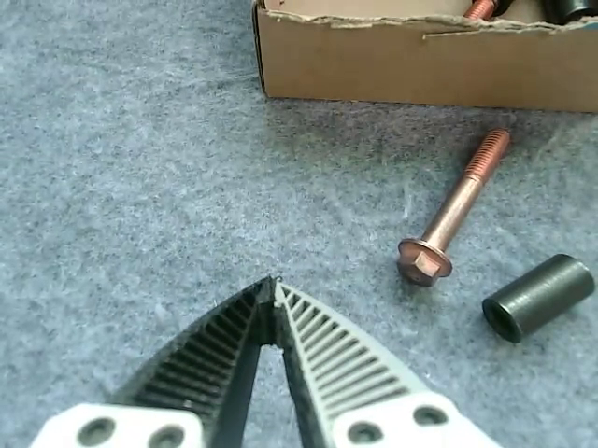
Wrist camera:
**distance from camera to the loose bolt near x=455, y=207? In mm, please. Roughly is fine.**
156

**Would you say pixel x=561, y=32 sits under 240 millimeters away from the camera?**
yep

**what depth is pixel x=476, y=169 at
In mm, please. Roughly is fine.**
163

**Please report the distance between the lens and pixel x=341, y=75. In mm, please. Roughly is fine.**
162

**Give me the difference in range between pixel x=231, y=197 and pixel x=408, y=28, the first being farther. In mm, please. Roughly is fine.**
32

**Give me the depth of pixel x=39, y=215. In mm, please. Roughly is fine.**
165

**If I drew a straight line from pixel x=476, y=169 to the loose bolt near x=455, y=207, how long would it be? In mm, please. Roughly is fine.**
20

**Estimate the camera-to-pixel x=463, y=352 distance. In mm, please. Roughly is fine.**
150

